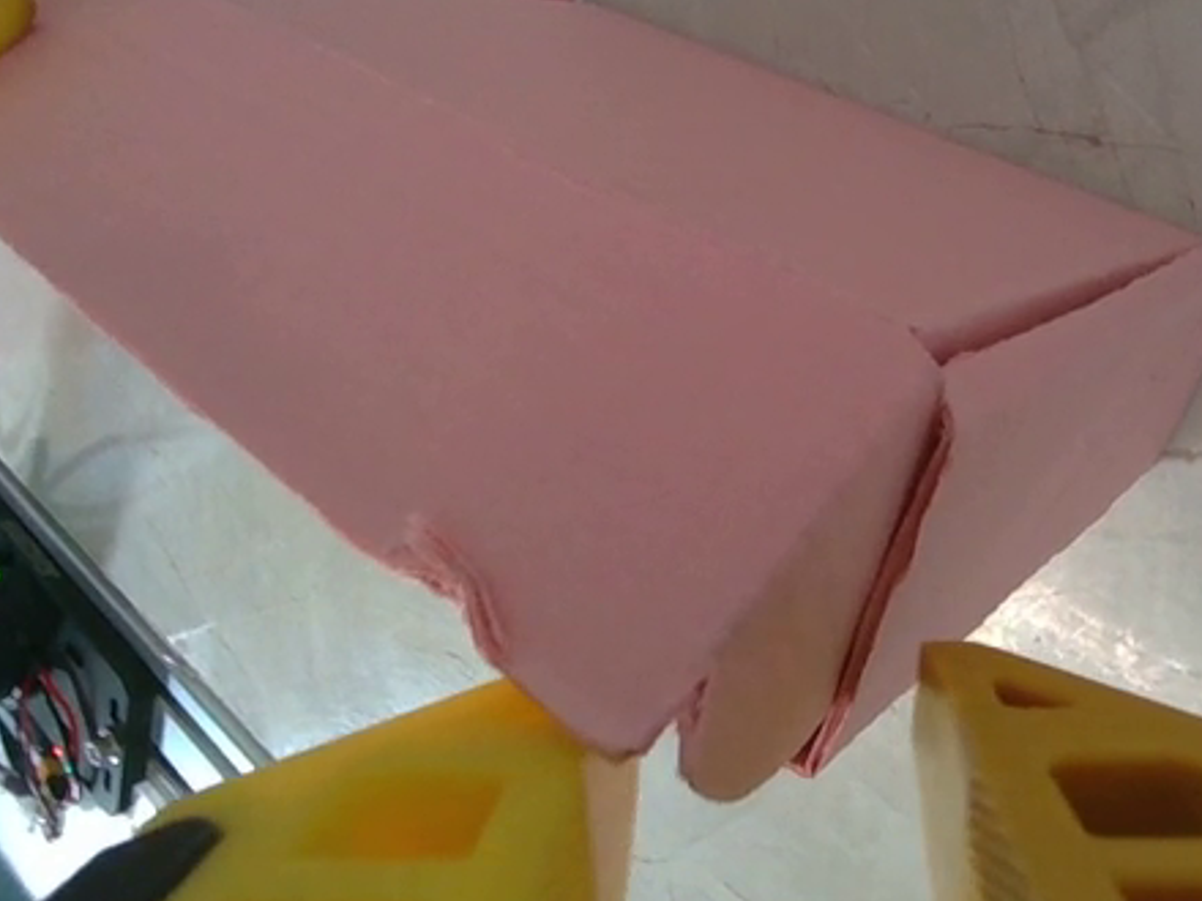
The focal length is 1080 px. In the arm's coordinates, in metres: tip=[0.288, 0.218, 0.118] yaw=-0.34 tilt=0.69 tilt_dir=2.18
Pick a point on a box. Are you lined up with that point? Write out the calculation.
Box: at (495, 298)
Spot straight below the gripper: (772, 705)
Error right in the picture: about -0.025 m
Error up in the picture: about 0.036 m
Picture right, in the arm's axes = (cos(yaw), sin(yaw)) = (cos(-0.34), sin(-0.34)) = (0.943, -0.333)
Picture up, in the arm's axes = (-sin(yaw), cos(yaw)) = (0.333, 0.943)
Move = error right * picture right + error up * picture up = -0.025 * (0.943, -0.333) + 0.036 * (0.333, 0.943) = (-0.012, 0.042) m
Goal = tip + move = (0.288, 0.218) + (-0.012, 0.042) = (0.276, 0.260) m
Distance to move = sqrt((-0.012)^2 + 0.042^2) = 0.044 m
Lined up (within 0.02 m)? 0.044 >= 0.02, so no
